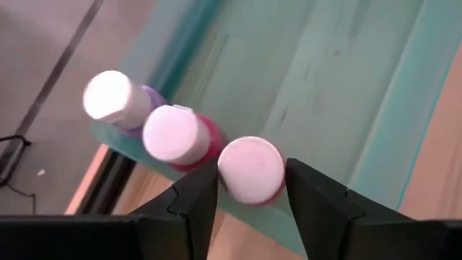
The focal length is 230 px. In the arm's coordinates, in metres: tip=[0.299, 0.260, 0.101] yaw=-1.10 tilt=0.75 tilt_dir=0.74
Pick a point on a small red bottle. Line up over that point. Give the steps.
Small red bottle: pixel (249, 170)
Where the gripper would land: (254, 172)
Error right in the picture ≈ 0.000 m
Error up in the picture ≈ -0.001 m
Picture right, in the arm's axes = (cos(yaw), sin(yaw)) = (cos(-1.10), sin(-1.10)) = (0.454, -0.891)
Picture up, in the arm's axes = (-sin(yaw), cos(yaw)) = (0.891, 0.454)
Move = error right * picture right + error up * picture up = 0.000 * (0.454, -0.891) + (-0.001) * (0.891, 0.454) = (-0.001, 0.000) m
Target = tip + move = (0.299, 0.260) + (-0.001, 0.000) = (0.298, 0.260) m
Distance to move = sqrt((-0.001)^2 + 0.000^2) = 0.001 m
Already lined up (within 0.02 m)? 0.001 < 0.02, so yes
